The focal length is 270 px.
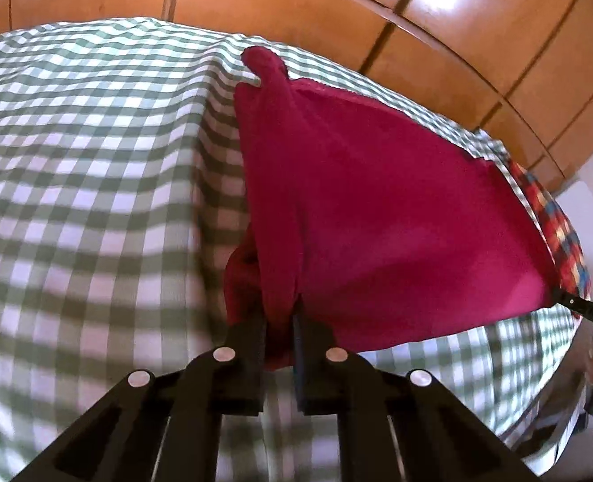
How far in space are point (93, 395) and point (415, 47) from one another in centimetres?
65.2

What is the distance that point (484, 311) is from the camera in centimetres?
19.0

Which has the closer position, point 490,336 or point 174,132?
point 174,132

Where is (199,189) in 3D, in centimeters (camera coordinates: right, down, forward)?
(-5.9, -3.2, 15.9)

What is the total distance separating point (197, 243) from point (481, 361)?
0.257m

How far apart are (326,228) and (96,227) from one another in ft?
0.444

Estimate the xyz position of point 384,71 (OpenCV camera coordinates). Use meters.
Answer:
(0.186, -0.341, 0.463)

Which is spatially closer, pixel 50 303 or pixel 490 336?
pixel 50 303

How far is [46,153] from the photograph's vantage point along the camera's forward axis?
0.450 ft

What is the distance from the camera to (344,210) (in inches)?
6.40

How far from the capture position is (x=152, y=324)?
0.116m

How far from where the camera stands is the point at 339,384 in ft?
0.227

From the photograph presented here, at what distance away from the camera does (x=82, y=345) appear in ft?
0.317

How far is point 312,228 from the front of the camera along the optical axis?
5.89 inches

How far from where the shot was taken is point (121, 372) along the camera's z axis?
3.88 inches

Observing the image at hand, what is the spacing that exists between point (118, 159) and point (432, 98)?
2.061 feet

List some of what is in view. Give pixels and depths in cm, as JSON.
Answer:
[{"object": "red garment", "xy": [387, 214], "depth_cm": 17.4}, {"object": "bed", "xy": [53, 187], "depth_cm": 12.9}]

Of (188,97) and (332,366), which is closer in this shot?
(332,366)
